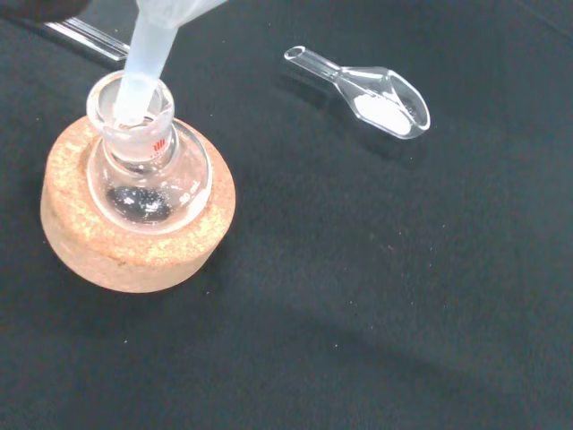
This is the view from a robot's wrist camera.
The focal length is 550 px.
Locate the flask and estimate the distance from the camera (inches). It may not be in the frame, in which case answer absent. [147, 170], 8 inches
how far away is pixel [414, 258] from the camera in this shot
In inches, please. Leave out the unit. 13
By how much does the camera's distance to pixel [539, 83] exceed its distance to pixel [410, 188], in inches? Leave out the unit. 6
